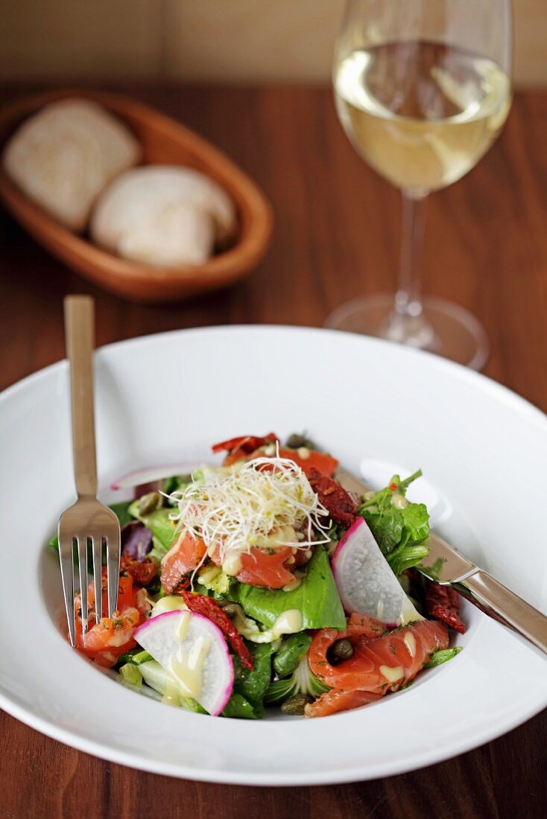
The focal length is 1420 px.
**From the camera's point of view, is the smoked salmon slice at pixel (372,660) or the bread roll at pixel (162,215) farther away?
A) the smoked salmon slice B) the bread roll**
B

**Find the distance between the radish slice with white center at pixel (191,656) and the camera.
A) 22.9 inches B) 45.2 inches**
A

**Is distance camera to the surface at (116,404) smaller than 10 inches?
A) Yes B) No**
B

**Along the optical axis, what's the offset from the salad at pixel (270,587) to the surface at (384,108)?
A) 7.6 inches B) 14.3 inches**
A

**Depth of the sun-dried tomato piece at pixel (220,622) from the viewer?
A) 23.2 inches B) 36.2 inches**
A

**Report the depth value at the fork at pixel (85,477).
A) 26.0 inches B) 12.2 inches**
A

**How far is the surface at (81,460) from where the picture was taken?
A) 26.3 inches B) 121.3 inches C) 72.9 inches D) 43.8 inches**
A

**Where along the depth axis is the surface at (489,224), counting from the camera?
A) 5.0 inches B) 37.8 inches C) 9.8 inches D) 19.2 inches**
B

